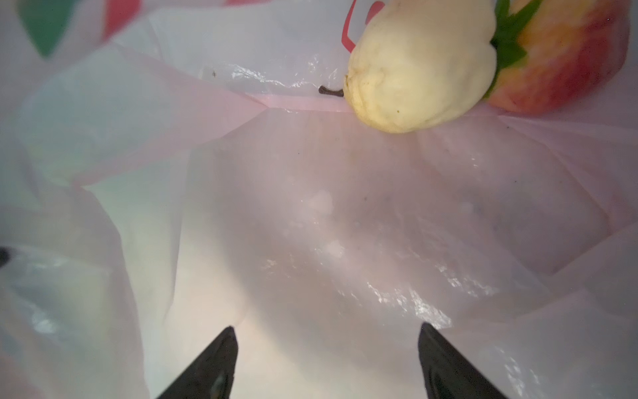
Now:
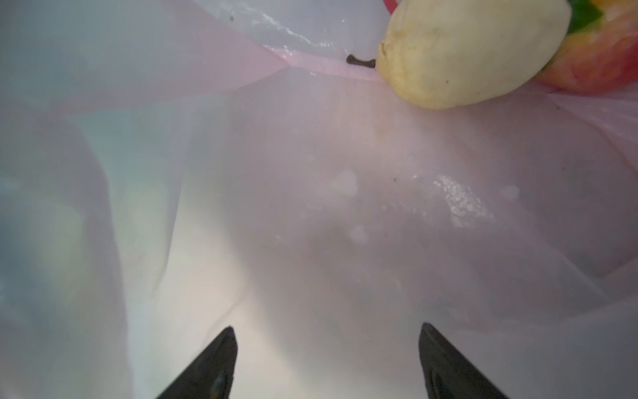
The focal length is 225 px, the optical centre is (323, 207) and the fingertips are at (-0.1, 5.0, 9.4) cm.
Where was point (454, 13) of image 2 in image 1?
[394, 56]
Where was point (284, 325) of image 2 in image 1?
[282, 333]
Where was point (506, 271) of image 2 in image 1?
[467, 275]
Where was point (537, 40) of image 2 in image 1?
[469, 76]
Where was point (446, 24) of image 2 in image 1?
[389, 65]
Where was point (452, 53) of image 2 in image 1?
[398, 88]
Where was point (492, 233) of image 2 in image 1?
[455, 242]
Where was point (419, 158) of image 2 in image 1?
[386, 178]
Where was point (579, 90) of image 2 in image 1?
[522, 112]
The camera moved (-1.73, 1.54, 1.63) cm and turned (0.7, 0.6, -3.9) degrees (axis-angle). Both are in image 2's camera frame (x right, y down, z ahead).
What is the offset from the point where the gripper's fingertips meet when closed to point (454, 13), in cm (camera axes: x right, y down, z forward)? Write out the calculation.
In image 1: (394, 56)
Lens distortion: small
Corrected for the turn = (394, 56) rotated by (-0.7, -0.6, 3.9) degrees = (401, 65)
Shift in x = 401 - 454 = -53 px
Pixels from centre = 401 - 323 = 78 px
Depth = (focal length * move right - pixels from centre * move ahead) / shift = (225 * (-1.73) - 78 * 1.63) / (-53) = (-389.25 - 127.14) / (-53) = -516.39 / (-53) = 9.7 cm
Right of the camera ~ 5.6 cm
Down from the camera ~ -7.9 cm
Offset = (right, down, depth) - fingertips = (5.6, -7.9, 9.7) - (-0.1, 5.0, 9.4) = (5.7, -12.9, 0.3) cm
Between the fingers? no
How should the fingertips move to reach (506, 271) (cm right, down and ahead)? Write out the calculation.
In image 1: (467, 275)
Lens distortion: small
Corrected for the turn = (467, 275) rotated by (-0.7, -0.6, 3.9) degrees = (459, 287)
Shift in x = 459 - 506 = -47 px
Pixels from centre = 459 - 323 = 136 px
Depth = (focal length * move right - pixels from centre * move ahead) / shift = (225 * (-1.73) - 136 * 1.63) / (-47) = (-389.25 - 221.68) / (-47) = -610.93 / (-47) = 13.0 cm
Right of the camera ~ 10.6 cm
Down from the camera ~ 3.4 cm
Offset = (right, down, depth) - fingertips = (10.6, 3.4, 13.0) - (-0.1, 5.0, 9.4) = (10.7, -1.6, 3.6) cm
Between the fingers? no
